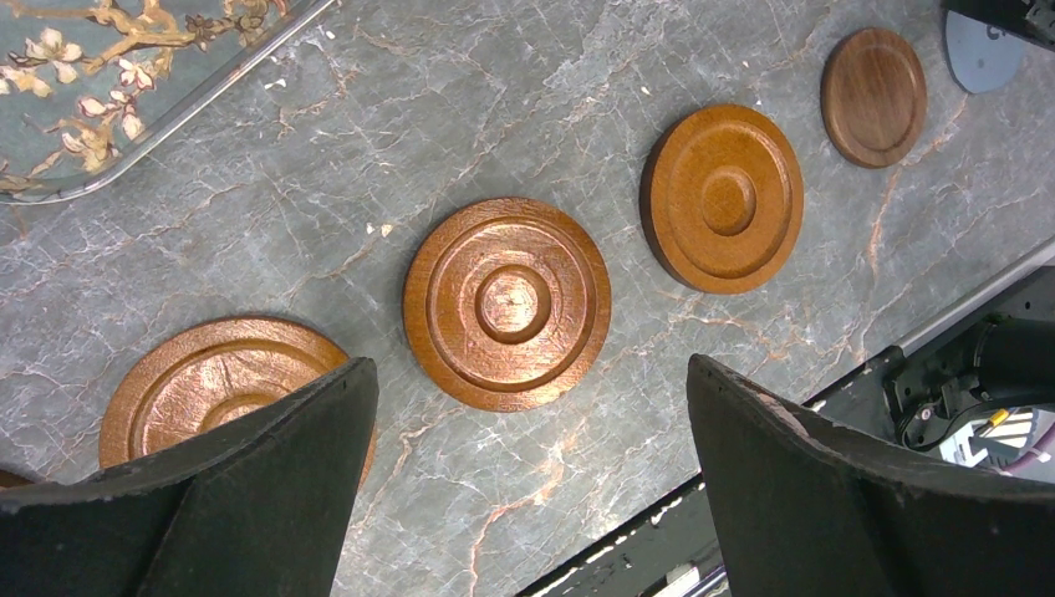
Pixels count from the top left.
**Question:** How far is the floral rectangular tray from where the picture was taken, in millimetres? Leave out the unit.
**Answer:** 214

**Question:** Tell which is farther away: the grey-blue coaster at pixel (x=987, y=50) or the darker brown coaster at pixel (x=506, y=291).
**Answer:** grey-blue coaster

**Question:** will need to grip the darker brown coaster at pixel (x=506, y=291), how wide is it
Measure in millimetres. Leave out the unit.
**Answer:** 108

